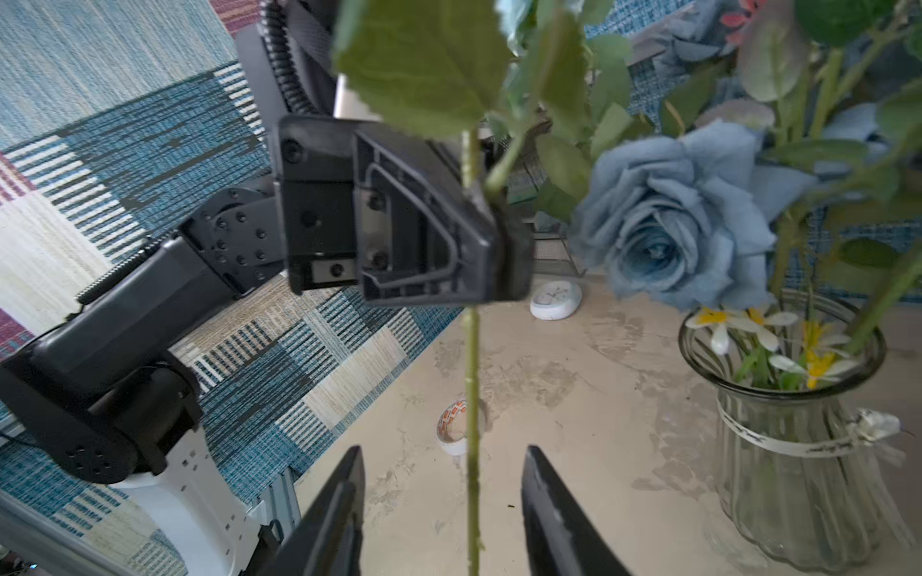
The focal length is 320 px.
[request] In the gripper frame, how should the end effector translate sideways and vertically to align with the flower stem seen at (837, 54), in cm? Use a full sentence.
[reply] To center the flower stem seen at (837, 54) on the tool axis, the gripper moves 15.3 centimetres to the right and 10.7 centimetres up.
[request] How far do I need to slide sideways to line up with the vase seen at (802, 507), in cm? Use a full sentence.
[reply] Taken left-right from the claw, the vase seen at (802, 507) is located 26.3 centimetres to the right.
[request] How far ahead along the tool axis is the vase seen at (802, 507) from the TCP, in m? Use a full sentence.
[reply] Projected onto the approach axis, the distance from the fingertips to the vase seen at (802, 507) comes to 0.090 metres.
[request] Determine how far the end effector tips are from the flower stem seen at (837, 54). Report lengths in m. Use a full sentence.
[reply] The straight-line distance between the gripper tips and the flower stem seen at (837, 54) is 0.209 metres.
